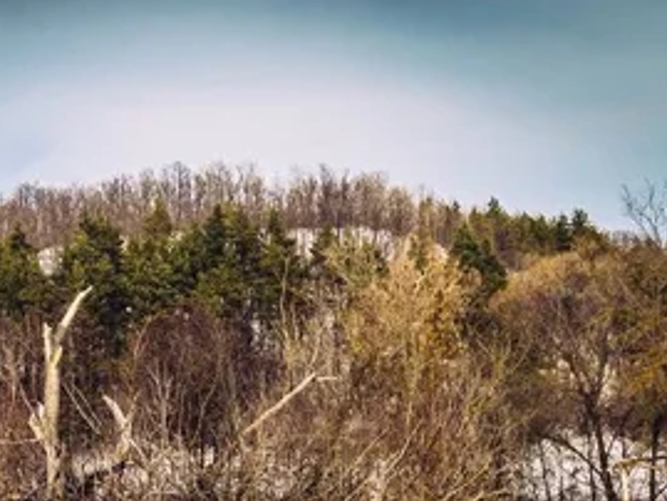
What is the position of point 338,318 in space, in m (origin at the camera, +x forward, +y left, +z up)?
(27.48, -0.11, -1.89)

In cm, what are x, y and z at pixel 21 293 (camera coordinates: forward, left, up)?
(4761, 1550, -212)

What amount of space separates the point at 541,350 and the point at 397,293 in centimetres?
904

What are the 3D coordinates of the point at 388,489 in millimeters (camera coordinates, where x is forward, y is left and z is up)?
(15334, -827, -3689)

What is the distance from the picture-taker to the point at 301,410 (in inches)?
678

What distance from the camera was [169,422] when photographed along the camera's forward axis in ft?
53.8

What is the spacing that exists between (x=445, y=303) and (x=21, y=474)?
46.7 ft

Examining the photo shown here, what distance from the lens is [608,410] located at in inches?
1144

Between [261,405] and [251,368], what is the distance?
42.4 feet

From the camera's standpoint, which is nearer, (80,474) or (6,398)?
(80,474)

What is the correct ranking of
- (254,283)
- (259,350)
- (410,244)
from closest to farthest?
(410,244), (259,350), (254,283)

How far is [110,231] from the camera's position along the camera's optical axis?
183 feet

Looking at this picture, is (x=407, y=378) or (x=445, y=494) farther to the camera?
(x=407, y=378)

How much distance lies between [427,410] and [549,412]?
12.7 m

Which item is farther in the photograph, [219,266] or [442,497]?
[219,266]

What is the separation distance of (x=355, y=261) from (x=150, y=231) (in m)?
33.4

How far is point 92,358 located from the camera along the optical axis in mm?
35032

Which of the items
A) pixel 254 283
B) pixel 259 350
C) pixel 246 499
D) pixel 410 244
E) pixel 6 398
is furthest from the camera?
pixel 254 283

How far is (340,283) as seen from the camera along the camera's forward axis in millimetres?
51903

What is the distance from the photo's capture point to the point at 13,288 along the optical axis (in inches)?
1908

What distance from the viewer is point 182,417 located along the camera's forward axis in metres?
15.9

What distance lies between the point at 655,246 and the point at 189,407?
1959 cm

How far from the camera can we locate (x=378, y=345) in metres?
21.1
